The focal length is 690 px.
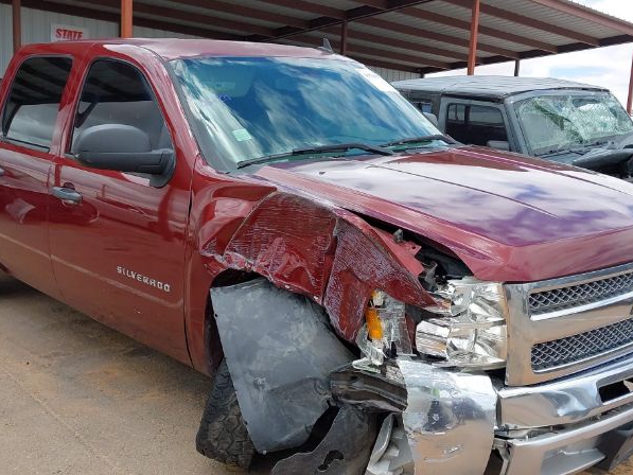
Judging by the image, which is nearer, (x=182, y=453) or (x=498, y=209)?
(x=498, y=209)

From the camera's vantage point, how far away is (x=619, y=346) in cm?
248

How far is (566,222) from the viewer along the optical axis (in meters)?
2.39

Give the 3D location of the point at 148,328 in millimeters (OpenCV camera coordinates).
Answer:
(-805, 436, 3293)

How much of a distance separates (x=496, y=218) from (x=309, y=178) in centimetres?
78

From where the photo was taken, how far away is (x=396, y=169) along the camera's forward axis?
295 cm

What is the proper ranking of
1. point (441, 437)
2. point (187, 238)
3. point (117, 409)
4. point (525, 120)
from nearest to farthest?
point (441, 437) < point (187, 238) < point (117, 409) < point (525, 120)

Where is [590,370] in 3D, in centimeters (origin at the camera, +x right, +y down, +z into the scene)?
(92, 45, 236)

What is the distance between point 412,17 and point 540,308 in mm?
16323

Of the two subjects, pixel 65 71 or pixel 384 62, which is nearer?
pixel 65 71

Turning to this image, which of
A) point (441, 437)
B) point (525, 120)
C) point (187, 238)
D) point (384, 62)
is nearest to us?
point (441, 437)

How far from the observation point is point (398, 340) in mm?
2246

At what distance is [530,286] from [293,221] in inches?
32.8

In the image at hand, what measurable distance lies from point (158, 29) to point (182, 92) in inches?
678

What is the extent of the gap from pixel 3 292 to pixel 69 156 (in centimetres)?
248

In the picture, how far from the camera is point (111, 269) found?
3393 mm

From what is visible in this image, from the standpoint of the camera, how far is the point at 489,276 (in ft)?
6.97

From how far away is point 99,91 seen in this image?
3.72 metres

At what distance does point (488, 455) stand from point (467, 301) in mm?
475

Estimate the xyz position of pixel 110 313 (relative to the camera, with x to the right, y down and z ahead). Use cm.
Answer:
(-107, 39, 356)

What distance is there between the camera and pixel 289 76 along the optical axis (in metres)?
3.63

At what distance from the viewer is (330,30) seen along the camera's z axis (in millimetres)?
18759

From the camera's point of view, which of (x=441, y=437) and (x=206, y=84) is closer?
(x=441, y=437)
